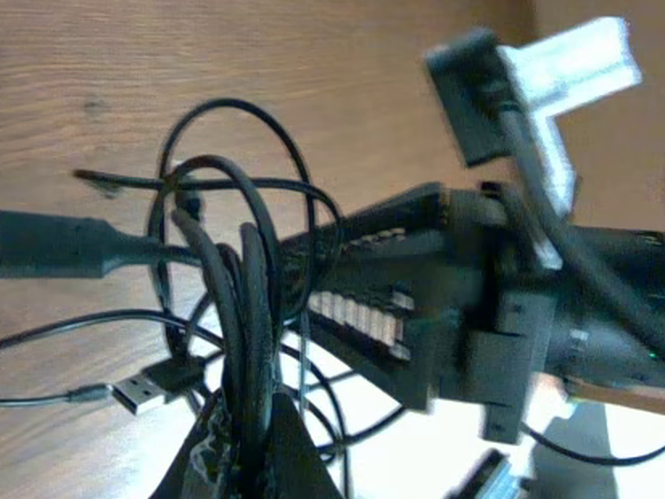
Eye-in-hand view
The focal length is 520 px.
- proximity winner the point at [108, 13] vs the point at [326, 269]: the point at [326, 269]
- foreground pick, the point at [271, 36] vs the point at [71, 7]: the point at [71, 7]
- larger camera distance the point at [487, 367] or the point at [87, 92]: the point at [87, 92]
